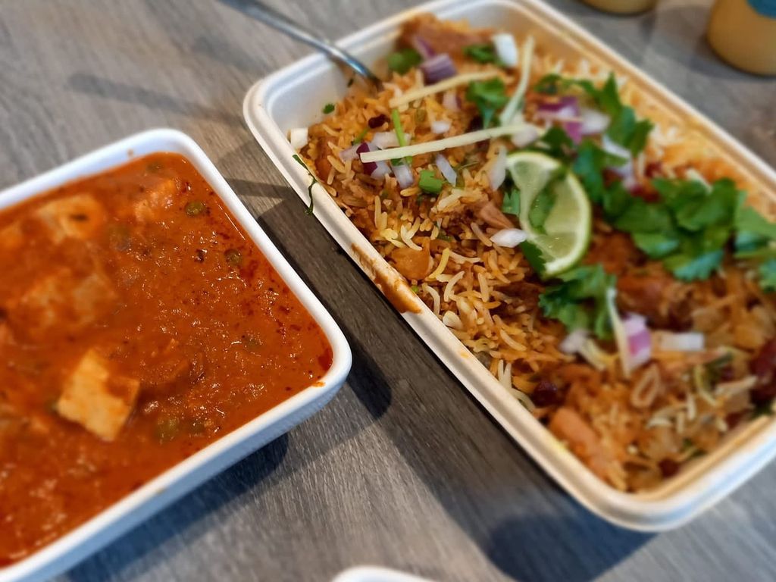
<question>Say whether the chopped red onion @ (637, 340) is located less than 60 cm from the camera that shot this. Yes or no?</question>
<answer>Yes.</answer>
<question>What is the true 3D distance from the chopped red onion @ (637, 340) to the lime wedge @ (561, 215)? Reply in plain English.</question>
<answer>Straight-line distance, the chopped red onion @ (637, 340) to the lime wedge @ (561, 215): 5.7 cm.</answer>
<question>Can you tell how far the lime wedge is from the camera? Reply in plain English.</question>
<answer>In camera coordinates, the lime wedge has a depth of 31.3 cm.</answer>
<question>Estimate, in the real 3D scene, the distance from point (192, 57) to point (67, 434). Reply in plain English.</question>
<answer>Going straight from point (192, 57) to point (67, 434) covers 23.4 cm.</answer>
<question>For this image, determine the depth of point (214, 421). Reply in plain English.</question>
<answer>The photo places point (214, 421) at a depth of 28.4 cm.</answer>
<question>Tell me the distance from the camera to point (192, 57). Reply in plain English.</question>
<answer>Point (192, 57) lies at roughly 43.2 cm from the camera.</answer>
<question>Is the gap between the camera and point (67, 434) smaller than 20 cm? Yes or no?</question>
<answer>No.</answer>
<question>Estimate the distance between the camera and point (665, 289). Reply in plain English.</question>
<answer>In this image, the depth of point (665, 289) is roughly 29.0 cm.</answer>
